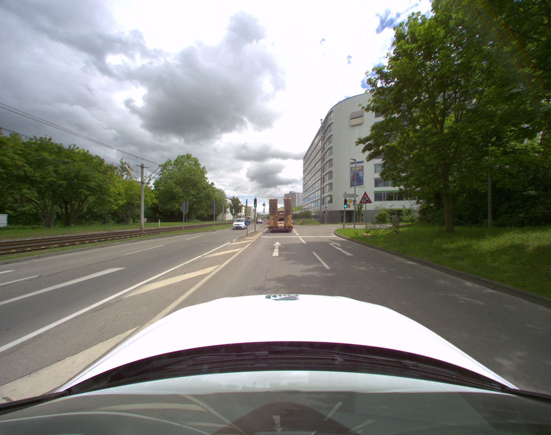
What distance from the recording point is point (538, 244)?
583 centimetres

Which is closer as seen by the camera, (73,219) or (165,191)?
(73,219)

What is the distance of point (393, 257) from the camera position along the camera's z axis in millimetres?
7751

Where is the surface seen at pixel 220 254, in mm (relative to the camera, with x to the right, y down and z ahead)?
(-2515, 1608, 8777)

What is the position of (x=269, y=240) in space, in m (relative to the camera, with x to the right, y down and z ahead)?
(-0.66, 1.62, 13.64)

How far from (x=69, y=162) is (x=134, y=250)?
54.0 ft

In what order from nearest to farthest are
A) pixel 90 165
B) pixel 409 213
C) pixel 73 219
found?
pixel 90 165 < pixel 73 219 < pixel 409 213

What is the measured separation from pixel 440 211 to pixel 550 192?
650 centimetres

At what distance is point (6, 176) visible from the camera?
1523 centimetres

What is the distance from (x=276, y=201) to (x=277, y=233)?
10.4ft

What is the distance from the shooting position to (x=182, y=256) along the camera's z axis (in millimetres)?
8650

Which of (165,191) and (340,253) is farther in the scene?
(165,191)

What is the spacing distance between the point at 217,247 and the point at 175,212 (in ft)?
151

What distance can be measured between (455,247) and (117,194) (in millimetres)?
37100

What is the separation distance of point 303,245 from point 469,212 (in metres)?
14.6

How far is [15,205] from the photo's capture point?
3136 centimetres

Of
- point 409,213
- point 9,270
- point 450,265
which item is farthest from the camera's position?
point 409,213

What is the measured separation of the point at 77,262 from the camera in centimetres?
748

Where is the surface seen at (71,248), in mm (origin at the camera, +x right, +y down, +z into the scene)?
(-9937, 1527, 9835)

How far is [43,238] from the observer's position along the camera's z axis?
51.6 ft

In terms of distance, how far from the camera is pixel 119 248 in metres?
10.9

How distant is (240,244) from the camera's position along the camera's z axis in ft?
39.1
